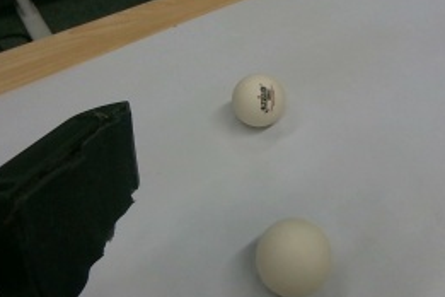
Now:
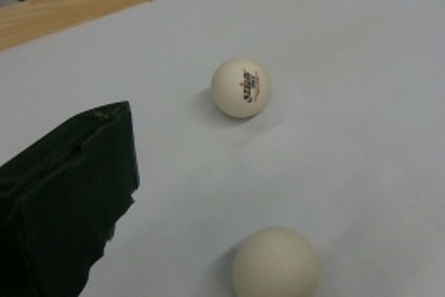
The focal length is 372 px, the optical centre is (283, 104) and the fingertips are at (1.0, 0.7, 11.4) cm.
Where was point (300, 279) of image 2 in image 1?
[316, 263]
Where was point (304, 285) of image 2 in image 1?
[321, 269]
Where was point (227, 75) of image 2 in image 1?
[246, 90]
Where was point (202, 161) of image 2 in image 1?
[224, 166]
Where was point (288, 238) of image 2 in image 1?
[304, 228]
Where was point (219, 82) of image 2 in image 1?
[238, 96]
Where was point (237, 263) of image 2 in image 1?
[259, 250]
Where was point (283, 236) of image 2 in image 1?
[300, 226]
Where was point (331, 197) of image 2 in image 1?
[343, 197]
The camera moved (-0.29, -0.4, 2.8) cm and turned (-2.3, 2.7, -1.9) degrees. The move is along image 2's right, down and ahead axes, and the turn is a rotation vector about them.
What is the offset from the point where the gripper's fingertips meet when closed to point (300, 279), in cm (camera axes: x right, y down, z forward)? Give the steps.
Same point in image 1: (316, 263)
Lens distortion: small
With the camera's turn undone = (316, 263) rotated by (2.3, -2.7, 1.9) degrees = (293, 246)
Shift in y = 246 - 279 = -33 px
Pixels from centre = 246 - 104 = 142 px
Depth = (focal length × move down - pixels from centre × move ahead) / shift = (372 × (-0.4) - 142 × 2.8) / (-33) = (-148.8 - 397.6) / (-33) = -546.4 / (-33) = 16.6 cm
Right of the camera = (x - centre x) × depth / focal length = (300 - 283) × 16.6 / 372 = 0.8 cm
Down from the camera = (y - centre y) × depth / focal length = (279 - 104) × 16.6 / 372 = 7.8 cm
Offset = (right, down, depth) - fingertips = (0.8, 7.8, 16.6) - (1.0, 0.7, 11.4) = (-0.2, 7.1, 5.2) cm
Between the fingers? no
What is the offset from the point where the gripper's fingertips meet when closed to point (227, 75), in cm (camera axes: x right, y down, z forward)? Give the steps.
Same point in image 1: (246, 90)
Lens distortion: small
With the camera's turn undone = (246, 90) rotated by (2.3, -2.7, 1.9) degrees = (229, 73)
Shift in x = 229 - 227 = 2 px, too small to triangulate
Depth by eye ≈ 23.6 cm
Right of the camera = (x - centre x) × depth / focal length = (227 - 283) × 23.6 / 372 = -3.6 cm
Down from the camera = (y - centre y) × depth / focal length = (75 - 104) × 23.6 / 372 = -1.8 cm
Offset = (right, down, depth) - fingertips = (-3.6, -1.8, 23.6) - (1.0, 0.7, 11.4) = (-4.6, -2.5, 12.2) cm
Between the fingers? no
